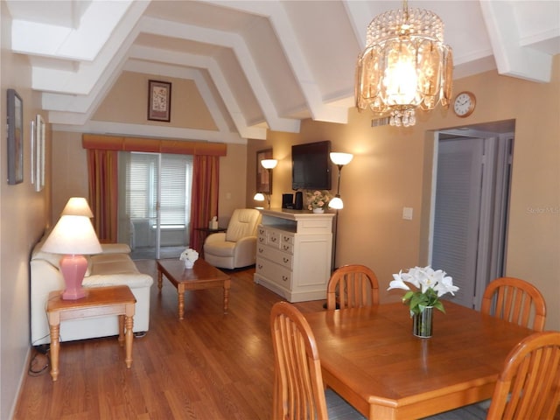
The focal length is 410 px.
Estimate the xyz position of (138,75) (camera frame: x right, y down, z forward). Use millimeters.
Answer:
(-2462, -2340, 7059)

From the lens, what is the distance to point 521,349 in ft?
4.32

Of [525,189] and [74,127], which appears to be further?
[74,127]

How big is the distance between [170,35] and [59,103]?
1536 millimetres

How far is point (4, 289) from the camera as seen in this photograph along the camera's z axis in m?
2.15

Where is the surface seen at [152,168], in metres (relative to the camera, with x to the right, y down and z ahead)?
(-2.28, -0.75, 7.27)

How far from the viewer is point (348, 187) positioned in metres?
4.82

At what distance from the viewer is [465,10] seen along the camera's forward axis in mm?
2717

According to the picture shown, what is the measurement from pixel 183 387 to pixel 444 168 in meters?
3.58

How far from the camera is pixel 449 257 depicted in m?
4.59

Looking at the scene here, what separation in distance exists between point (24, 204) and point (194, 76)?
5.08 m

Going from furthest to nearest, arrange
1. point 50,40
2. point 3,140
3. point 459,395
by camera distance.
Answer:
1. point 50,40
2. point 3,140
3. point 459,395

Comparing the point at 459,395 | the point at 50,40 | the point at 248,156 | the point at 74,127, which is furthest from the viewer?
the point at 248,156

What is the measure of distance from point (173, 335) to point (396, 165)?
267cm

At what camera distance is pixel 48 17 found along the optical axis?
2.37m

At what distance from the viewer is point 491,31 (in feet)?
7.99

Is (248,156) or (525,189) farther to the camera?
(248,156)

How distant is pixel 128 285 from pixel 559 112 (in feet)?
11.4

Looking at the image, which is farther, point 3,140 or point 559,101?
point 559,101

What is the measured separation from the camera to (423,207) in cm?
372

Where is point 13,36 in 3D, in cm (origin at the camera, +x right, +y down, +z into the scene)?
(-158, -103, 240)

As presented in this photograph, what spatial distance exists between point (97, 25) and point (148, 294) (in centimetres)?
219

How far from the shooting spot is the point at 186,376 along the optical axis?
2912 millimetres
